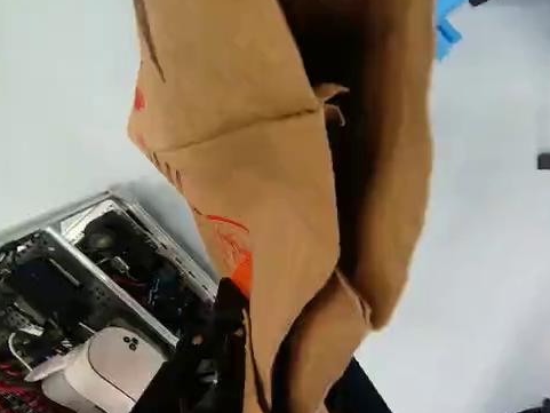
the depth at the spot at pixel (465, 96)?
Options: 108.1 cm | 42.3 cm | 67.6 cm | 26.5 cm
67.6 cm
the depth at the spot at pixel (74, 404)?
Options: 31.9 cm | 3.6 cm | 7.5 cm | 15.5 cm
31.9 cm
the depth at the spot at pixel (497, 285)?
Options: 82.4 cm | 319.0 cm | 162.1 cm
82.4 cm
